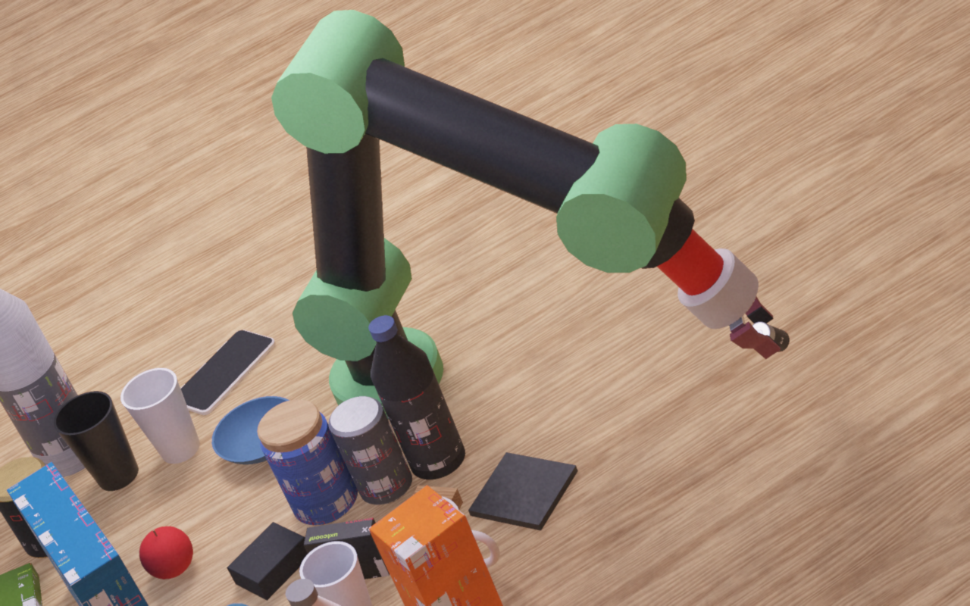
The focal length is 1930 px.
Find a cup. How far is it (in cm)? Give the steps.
Pixel: (98, 438)
Edge pixels: (75, 397), (121, 489)
Span in pixels = sqrt((121 - 75)^2 + (489 - 397)^2) = 103 px
Actual span ≈ 12.9 cm
Distance from the camera = focal length * actual span / span in pixels = 1930 * 12.9 / 103 = 241.7 cm
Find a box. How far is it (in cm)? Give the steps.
Pixel: (268, 560)
Edge pixels: (243, 587), (297, 533)
Span in pixels = sqrt((297 - 243)^2 + (587 - 533)^2) = 76 px
Actual span ≈ 8.7 cm
Distance from the camera = focal length * actual span / span in pixels = 1930 * 8.7 / 76 = 220.9 cm
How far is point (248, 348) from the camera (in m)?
2.574
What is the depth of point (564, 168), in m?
2.016
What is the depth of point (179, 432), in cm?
241.6
